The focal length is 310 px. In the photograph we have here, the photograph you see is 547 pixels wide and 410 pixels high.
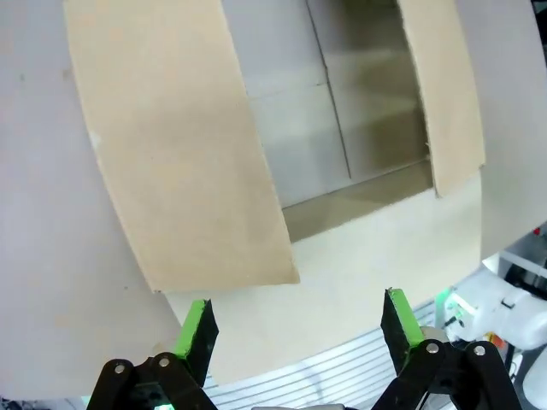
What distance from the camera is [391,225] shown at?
0.900 feet

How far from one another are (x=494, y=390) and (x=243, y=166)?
0.16 metres

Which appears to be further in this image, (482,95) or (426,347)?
(482,95)

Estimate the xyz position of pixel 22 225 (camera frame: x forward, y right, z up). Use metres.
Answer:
(0.279, -0.294, -0.018)

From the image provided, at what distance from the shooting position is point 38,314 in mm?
305

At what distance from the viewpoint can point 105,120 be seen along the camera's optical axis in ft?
0.60

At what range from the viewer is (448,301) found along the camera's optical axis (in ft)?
2.04

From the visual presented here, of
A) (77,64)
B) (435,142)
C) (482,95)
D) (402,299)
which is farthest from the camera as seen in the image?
(482,95)

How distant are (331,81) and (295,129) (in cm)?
7.0

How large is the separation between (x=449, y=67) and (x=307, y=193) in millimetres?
204

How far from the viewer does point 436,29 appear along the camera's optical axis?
0.21 metres

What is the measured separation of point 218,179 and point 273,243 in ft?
0.16

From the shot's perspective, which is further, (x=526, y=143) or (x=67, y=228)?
(x=526, y=143)

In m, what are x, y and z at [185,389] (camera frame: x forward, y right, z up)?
(0.079, -0.026, -0.053)

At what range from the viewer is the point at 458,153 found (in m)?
0.24

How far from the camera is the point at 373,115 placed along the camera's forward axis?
0.35 metres

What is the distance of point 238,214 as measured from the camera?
0.18 meters
